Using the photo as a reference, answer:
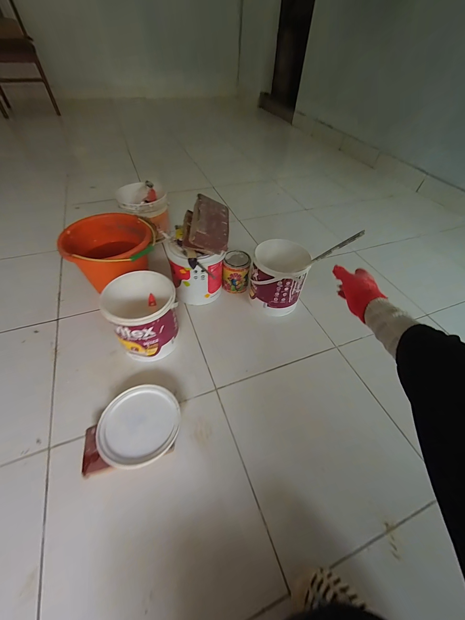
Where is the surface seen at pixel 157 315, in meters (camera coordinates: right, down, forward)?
(-0.182, 0.013, 0.606)

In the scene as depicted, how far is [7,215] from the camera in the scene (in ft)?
4.23

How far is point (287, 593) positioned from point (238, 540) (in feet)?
0.36

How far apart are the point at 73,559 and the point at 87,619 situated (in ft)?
0.29

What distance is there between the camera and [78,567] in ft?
1.47

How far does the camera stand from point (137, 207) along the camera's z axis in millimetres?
955

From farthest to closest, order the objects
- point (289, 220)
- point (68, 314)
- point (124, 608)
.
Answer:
point (289, 220)
point (68, 314)
point (124, 608)

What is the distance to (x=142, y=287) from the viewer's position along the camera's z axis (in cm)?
74.2

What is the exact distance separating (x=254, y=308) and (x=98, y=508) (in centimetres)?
67.1

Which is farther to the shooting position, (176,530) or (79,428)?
(79,428)

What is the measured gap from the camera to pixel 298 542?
511mm

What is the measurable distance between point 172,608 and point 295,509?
0.909 ft

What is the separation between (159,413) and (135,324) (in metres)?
0.22

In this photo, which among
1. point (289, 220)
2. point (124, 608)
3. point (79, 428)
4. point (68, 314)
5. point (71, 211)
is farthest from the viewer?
point (289, 220)

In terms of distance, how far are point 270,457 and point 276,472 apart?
3.2 cm

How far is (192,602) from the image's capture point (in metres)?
0.44

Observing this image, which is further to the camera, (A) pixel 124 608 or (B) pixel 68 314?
(B) pixel 68 314

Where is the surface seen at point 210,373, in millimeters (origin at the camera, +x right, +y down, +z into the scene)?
(-63, 181, 710)

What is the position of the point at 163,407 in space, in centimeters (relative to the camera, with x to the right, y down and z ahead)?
(-16.4, 23.0, 59.5)

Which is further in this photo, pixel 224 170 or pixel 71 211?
pixel 224 170

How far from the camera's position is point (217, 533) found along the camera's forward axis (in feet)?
1.65

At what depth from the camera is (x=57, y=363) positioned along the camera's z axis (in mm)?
712

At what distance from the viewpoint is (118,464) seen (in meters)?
0.51
